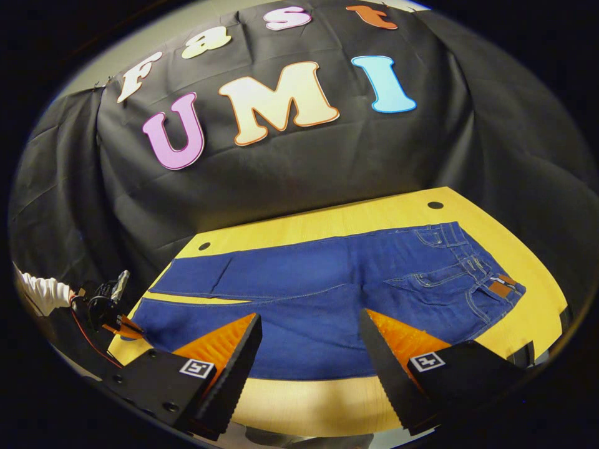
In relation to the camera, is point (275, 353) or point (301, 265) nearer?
point (275, 353)

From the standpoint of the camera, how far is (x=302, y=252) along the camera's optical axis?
1.666 feet

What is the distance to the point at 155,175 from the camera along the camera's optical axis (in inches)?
27.55

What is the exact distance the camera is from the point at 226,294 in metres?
0.427

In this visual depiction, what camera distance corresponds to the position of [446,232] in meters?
0.405

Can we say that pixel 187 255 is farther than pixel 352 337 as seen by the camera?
Yes

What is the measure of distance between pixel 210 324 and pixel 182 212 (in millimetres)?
629

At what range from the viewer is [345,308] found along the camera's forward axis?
314mm

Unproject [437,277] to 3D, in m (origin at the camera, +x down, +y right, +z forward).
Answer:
(0.115, 0.263, 0.306)

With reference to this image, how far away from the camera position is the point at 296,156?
65.1 cm

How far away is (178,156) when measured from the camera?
2.171ft

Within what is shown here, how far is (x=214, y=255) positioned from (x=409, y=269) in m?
0.564

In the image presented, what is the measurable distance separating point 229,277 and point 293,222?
317 mm

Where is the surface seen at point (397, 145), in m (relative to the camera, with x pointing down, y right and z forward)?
(-0.323, 0.344, 0.604)

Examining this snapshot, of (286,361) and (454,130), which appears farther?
(454,130)

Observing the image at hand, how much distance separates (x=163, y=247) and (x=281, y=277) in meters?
0.803

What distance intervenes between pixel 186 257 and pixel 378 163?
2.604 feet

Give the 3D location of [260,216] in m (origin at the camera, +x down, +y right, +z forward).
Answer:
(-0.035, -0.152, 0.773)

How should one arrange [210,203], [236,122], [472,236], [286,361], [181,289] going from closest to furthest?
[286,361] < [472,236] < [181,289] < [236,122] < [210,203]

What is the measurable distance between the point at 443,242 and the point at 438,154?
478mm

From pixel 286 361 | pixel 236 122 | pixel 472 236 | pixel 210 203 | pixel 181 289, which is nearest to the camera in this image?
pixel 286 361

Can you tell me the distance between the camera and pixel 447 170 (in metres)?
0.633

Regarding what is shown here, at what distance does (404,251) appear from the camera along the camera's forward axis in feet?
1.323
